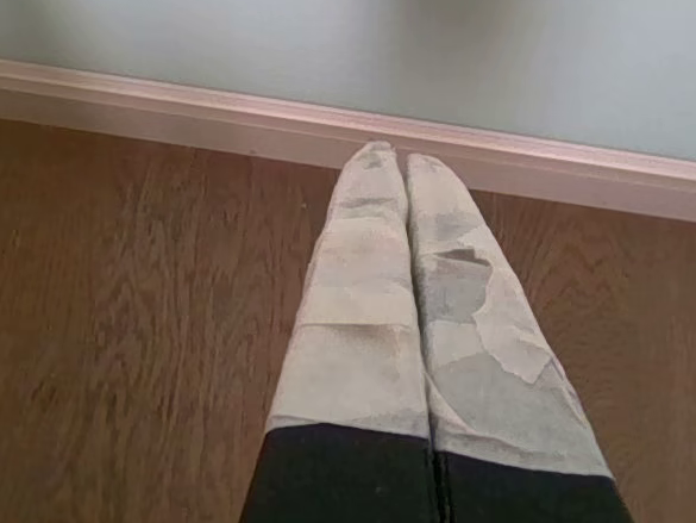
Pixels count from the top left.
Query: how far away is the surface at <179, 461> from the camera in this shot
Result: about 669 millimeters
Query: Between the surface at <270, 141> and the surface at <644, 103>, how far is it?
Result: about 349 millimeters
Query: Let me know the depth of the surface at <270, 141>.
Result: about 759 millimeters
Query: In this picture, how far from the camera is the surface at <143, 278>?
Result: about 725 millimeters
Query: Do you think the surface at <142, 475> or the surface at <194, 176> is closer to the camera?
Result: the surface at <142, 475>
